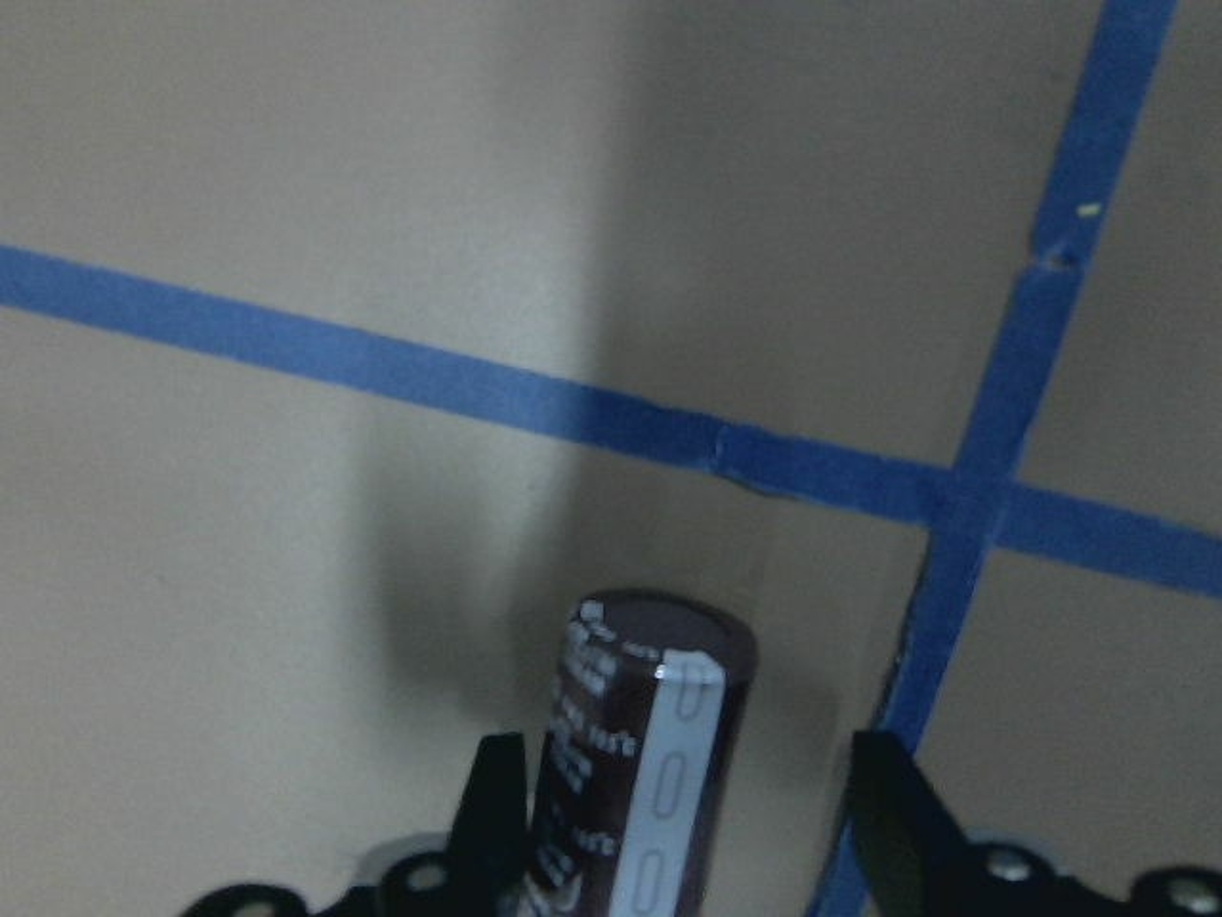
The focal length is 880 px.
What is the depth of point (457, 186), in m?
0.140
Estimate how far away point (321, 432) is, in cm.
14.9
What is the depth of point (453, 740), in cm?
16.0
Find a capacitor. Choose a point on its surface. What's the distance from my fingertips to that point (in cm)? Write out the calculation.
Where the fingertips would meet: at (684, 778), depth ≈ 16.0 cm
Capacitor: at (655, 673), depth ≈ 13.2 cm
Ahead = object depth − fingertip depth = 13.2 − 16.0 = -2.8 cm
Right of the fingertips ≈ -0.6 cm
Down from the fingertips ≈ -2.6 cm
Straight-line distance = √(ahead² + right² + down²) = √((-2.8)² + (-0.6)² + (-2.6)²) = 3.9 cm
